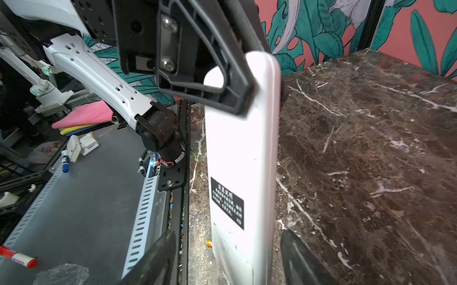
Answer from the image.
For the remote control at pixel (242, 148), what's the left/right correction for the gripper (inches)? Use a full sentence.
Answer: The lateral move that lines the hand up with the remote control at pixel (242, 148) is 0.4 in right.
Quick check: fingertips to the remote control at pixel (242, 148), along the approach axis, how far (inches)? Use a full sentence.
Answer: Looking down the gripper's axis, the fingertips are behind the remote control at pixel (242, 148) by 0.4 in.
how far is the remote control at pixel (242, 148) off the gripper line vertically in the hand cam
Give it in inches. Use a full sentence.
Answer: In the eye-in-hand camera, the up/down gap between the gripper's aim and the remote control at pixel (242, 148) is 2.0 in up.
